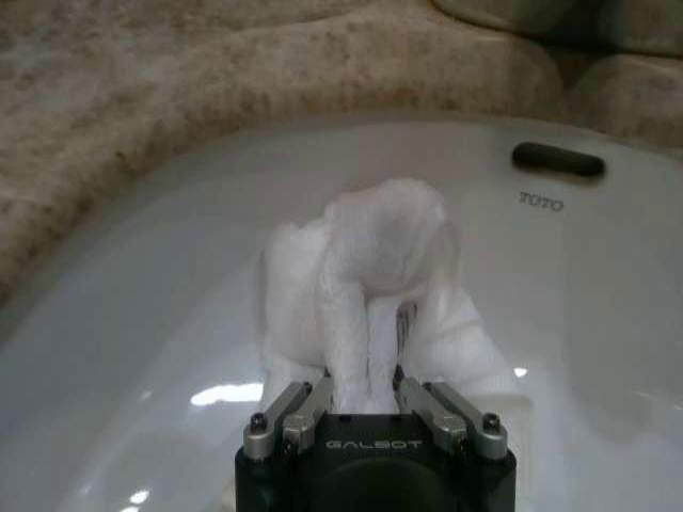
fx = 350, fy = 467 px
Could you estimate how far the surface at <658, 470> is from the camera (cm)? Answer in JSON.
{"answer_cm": 24.0}
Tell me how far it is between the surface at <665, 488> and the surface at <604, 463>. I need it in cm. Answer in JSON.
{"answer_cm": 3.5}
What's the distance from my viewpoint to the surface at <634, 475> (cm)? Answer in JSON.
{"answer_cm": 24.1}
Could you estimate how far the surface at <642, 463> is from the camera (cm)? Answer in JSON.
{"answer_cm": 24.2}
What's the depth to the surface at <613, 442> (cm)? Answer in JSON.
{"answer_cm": 24.9}
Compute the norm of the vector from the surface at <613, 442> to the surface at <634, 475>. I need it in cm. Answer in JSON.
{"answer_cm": 1.8}
